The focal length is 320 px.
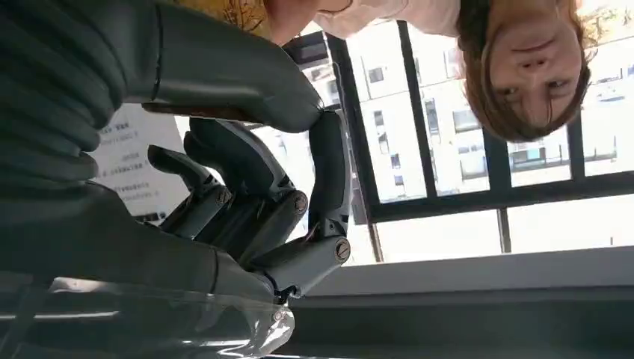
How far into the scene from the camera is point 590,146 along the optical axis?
7.873 feet

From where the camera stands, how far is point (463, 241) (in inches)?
109.73

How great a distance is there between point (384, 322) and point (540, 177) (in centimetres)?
169.7

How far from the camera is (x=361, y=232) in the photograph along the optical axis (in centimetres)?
298.9

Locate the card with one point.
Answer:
(197, 111)

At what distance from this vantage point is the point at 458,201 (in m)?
2.733

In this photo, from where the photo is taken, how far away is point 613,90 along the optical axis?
7.590 ft

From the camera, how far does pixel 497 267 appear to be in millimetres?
2531

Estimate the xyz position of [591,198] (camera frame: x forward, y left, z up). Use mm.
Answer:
(2464, -2101, -128)

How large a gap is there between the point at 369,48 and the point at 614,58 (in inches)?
69.67

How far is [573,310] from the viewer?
230.5 cm

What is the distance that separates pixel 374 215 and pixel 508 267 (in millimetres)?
1137

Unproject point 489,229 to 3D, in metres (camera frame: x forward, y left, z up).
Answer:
(2.718, -1.446, -0.406)

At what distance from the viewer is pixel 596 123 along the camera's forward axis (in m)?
2.368

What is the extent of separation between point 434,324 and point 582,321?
1020 millimetres
